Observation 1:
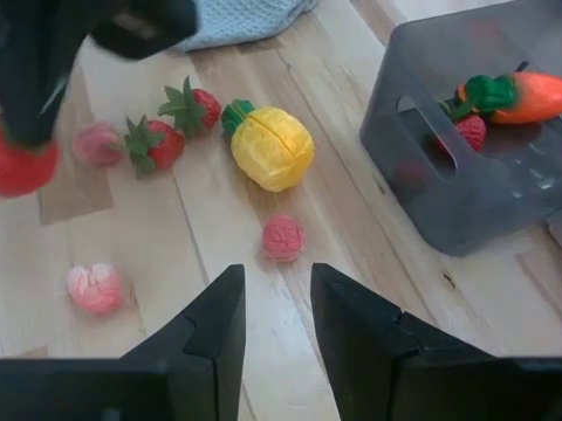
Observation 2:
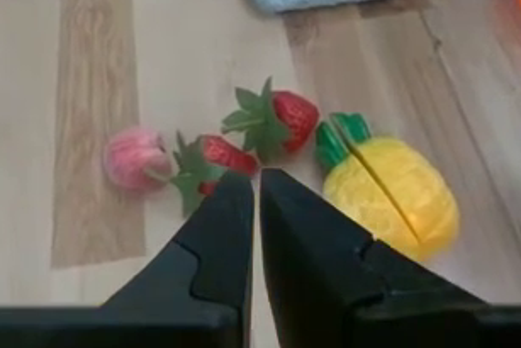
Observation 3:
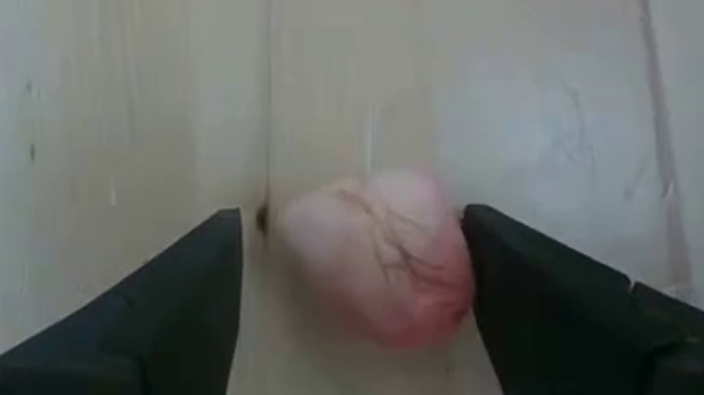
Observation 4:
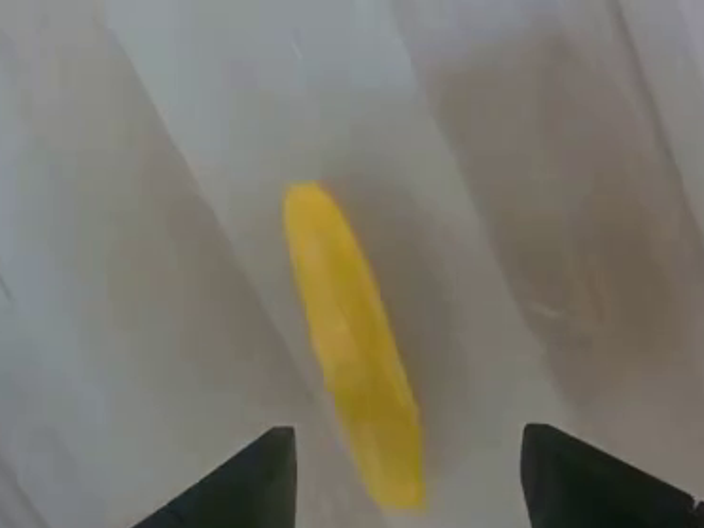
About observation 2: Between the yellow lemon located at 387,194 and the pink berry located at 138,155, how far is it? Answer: ~0.112 metres
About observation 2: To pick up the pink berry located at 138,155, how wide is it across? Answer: ~0.031 metres
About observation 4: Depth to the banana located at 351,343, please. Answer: ~0.112 metres
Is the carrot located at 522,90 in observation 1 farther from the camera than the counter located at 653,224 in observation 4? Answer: yes
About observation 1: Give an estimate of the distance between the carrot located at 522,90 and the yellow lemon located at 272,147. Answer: ~0.203 metres
